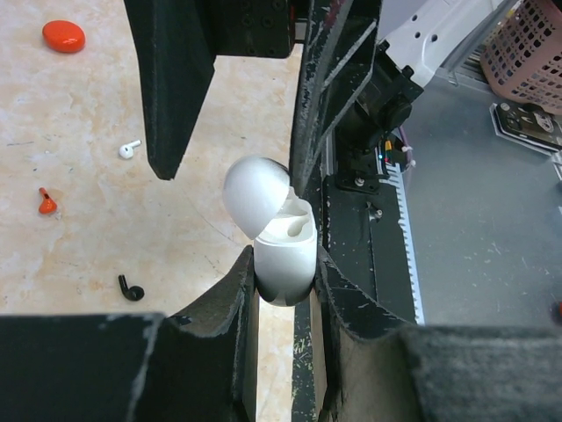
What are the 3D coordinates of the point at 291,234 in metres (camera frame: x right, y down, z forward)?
(0.002, 0.007, 0.107)

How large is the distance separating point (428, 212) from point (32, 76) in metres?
0.57

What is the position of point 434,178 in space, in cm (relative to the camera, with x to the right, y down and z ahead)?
(24.5, -5.4, 56.3)

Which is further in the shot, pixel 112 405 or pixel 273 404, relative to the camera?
pixel 273 404

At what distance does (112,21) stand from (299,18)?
0.49 m

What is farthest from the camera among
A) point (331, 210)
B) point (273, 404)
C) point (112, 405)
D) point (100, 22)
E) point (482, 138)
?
point (482, 138)

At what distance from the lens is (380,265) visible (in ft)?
1.46

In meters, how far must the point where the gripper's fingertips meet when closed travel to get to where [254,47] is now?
0.10

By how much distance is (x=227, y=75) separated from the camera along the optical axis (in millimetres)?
536

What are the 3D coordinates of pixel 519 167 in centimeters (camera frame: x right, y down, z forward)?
(45.2, -8.5, 65.6)

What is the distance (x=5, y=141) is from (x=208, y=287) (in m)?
0.28

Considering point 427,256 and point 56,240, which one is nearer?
point 56,240

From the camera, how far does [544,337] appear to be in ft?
0.11

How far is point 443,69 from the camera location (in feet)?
2.46

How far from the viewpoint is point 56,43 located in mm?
445

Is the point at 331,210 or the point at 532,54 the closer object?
the point at 331,210

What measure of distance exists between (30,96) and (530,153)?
2.818 feet

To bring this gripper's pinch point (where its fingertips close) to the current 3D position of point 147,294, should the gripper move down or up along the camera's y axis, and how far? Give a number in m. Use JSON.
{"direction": "down", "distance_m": 0.064}

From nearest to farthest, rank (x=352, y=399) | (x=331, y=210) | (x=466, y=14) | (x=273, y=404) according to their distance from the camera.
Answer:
(x=352, y=399)
(x=273, y=404)
(x=466, y=14)
(x=331, y=210)

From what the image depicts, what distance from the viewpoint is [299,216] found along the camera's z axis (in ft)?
0.37

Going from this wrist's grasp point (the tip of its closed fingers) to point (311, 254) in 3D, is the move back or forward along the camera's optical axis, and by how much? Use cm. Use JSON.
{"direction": "back", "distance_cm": 4.3}

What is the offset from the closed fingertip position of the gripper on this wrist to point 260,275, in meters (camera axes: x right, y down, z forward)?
(-0.009, 0.001, -0.042)

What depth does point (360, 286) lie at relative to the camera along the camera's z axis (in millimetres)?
422

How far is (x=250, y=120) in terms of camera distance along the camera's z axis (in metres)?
0.50

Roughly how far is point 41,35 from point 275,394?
0.54 metres

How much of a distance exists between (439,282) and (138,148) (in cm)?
42.9

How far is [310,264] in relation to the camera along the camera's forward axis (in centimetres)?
10.7
